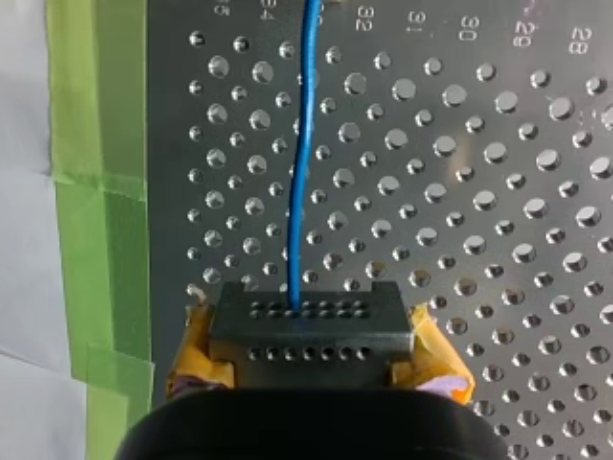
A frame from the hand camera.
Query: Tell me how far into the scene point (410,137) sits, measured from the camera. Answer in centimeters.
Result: Approximately 24.1 cm
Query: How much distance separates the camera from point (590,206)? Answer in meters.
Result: Approximately 0.233 m
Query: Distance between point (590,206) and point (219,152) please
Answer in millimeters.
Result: Approximately 160 mm
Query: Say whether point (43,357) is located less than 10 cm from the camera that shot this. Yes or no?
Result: No
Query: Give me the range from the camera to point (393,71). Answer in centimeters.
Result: Approximately 23.5 cm
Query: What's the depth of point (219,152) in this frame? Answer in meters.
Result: Approximately 0.267 m
